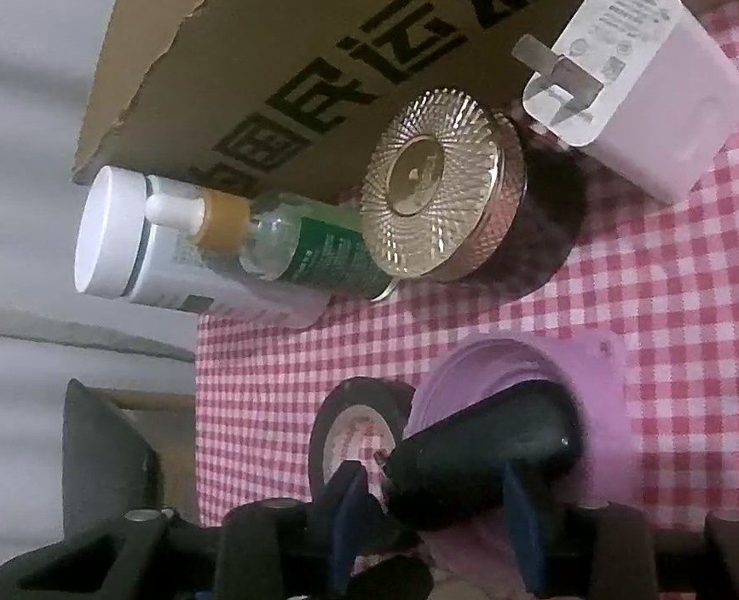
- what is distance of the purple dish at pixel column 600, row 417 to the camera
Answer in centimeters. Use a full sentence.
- The estimated depth of the purple dish at pixel column 600, row 417 from the camera is 14.8 cm.
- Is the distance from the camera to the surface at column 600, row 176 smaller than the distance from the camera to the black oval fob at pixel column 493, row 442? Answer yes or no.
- no
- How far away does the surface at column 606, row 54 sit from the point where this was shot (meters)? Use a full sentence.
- From the viewpoint of this photo, the surface at column 606, row 54 is 0.127 m away.
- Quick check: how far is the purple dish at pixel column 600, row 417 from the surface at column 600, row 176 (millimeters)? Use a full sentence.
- The vector from the purple dish at pixel column 600, row 417 to the surface at column 600, row 176 has a length of 73 mm.
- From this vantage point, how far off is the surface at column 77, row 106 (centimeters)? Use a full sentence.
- Along the camera's viewing axis, the surface at column 77, row 106 is 111.0 cm out.
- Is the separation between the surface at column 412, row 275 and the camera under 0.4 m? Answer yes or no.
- yes
